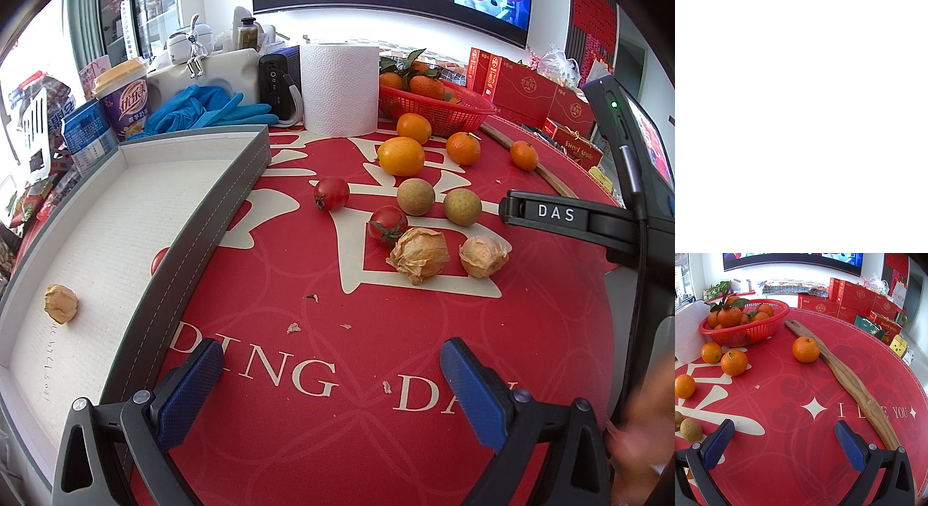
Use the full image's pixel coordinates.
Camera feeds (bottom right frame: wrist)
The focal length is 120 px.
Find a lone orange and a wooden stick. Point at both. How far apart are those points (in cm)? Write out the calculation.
Lone orange: pixel (805, 349), depth: about 14.7 cm
Wooden stick: pixel (847, 377), depth: about 14.1 cm
Difference in the image plane: about 6.5 cm
Depth difference = 14.7 - 14.1 = 0.6 cm
Distance = sqrt(difference in the image plane^2 + depth difference^2) = sqrt(6.5^2 + 0.6^2) = 6.5 cm
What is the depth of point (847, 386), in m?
0.134
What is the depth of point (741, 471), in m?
0.085
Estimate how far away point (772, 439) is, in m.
0.106
